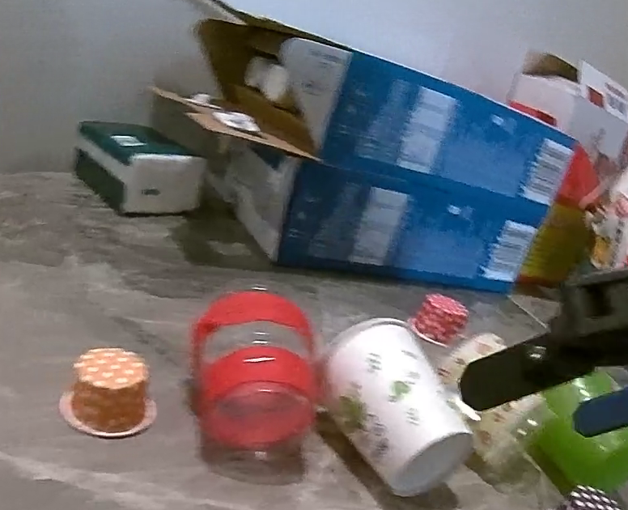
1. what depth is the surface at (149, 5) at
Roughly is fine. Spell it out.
sixty-three centimetres
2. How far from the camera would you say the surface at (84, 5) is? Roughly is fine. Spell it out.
sixty centimetres
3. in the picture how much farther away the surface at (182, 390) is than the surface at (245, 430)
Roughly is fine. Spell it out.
five centimetres
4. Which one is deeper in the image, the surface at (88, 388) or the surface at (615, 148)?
the surface at (615, 148)
